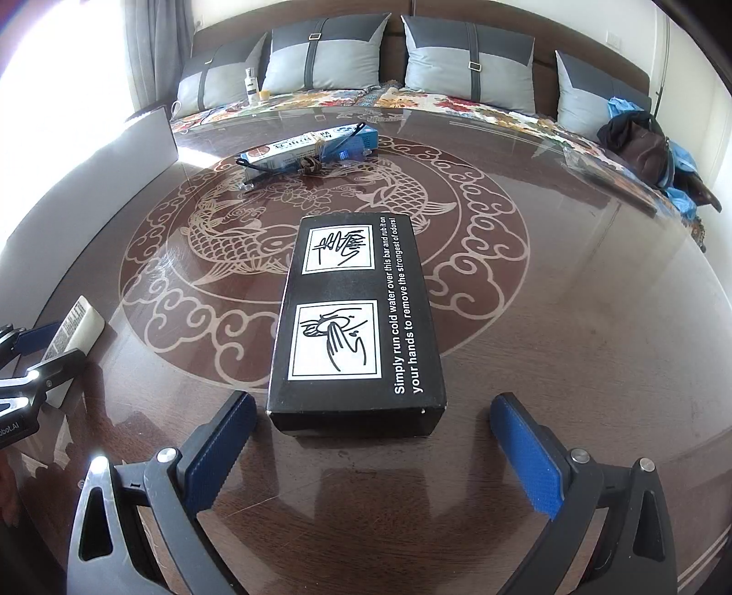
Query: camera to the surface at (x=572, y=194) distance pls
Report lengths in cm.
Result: About 24 cm.
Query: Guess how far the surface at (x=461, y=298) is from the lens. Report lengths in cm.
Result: 15 cm, roughly.
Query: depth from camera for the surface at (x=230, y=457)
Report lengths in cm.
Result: Roughly 8 cm from the viewpoint.
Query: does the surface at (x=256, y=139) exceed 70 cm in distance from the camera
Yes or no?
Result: No.
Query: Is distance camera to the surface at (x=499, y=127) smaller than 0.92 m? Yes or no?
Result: Yes.
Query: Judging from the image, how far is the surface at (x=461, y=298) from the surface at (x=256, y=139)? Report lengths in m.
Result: That's roughly 0.36 m.
